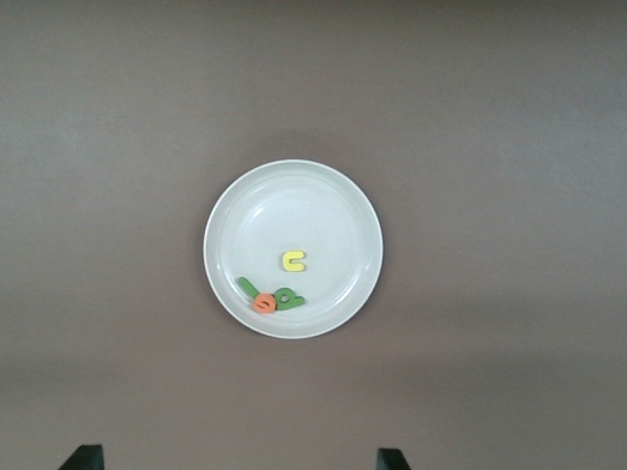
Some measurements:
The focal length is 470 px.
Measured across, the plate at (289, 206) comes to 196 mm.
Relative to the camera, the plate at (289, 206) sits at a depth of 525 mm.
